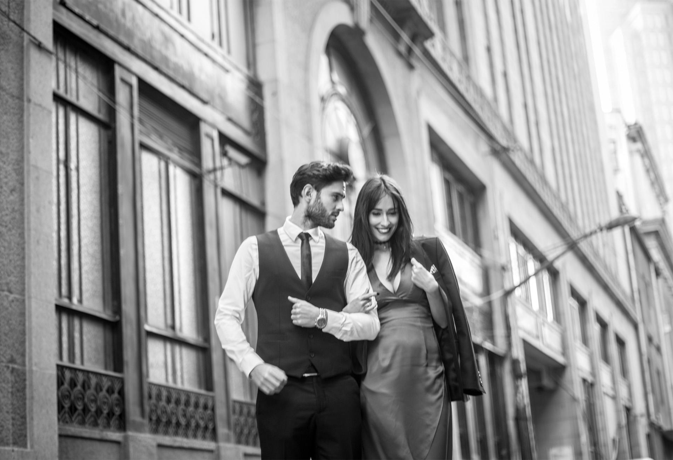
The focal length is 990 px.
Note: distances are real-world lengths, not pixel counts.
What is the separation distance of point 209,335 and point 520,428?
11344 millimetres

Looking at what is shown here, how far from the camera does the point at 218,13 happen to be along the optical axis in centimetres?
1513

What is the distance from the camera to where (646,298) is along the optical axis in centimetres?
6719

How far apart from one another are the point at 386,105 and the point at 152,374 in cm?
1127

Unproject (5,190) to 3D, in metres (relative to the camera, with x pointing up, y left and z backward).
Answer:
(0.37, 3.09, -9.27)

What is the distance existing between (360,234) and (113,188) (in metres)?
5.83

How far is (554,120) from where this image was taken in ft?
148

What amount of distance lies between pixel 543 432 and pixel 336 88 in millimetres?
21170

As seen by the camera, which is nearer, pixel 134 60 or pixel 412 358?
pixel 412 358

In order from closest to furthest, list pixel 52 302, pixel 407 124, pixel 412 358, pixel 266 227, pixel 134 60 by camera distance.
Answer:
pixel 412 358 → pixel 52 302 → pixel 134 60 → pixel 266 227 → pixel 407 124

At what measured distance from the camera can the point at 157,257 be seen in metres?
12.4

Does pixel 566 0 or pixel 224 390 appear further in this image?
pixel 566 0

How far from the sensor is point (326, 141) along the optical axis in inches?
732

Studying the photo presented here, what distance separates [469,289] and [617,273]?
102 feet

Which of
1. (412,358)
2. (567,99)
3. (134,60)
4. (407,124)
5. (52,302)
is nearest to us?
(412,358)

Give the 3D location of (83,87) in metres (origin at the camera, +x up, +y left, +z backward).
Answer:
(1.62, 2.88, -11.30)

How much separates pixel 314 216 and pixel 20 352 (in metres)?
4.45

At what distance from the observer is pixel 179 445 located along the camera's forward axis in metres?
11.8

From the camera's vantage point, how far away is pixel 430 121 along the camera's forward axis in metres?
24.6

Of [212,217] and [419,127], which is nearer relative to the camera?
[212,217]

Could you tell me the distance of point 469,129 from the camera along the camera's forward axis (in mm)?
28656

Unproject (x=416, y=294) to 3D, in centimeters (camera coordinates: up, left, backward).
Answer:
(-40, -50, -622)

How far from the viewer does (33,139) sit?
9.63 meters
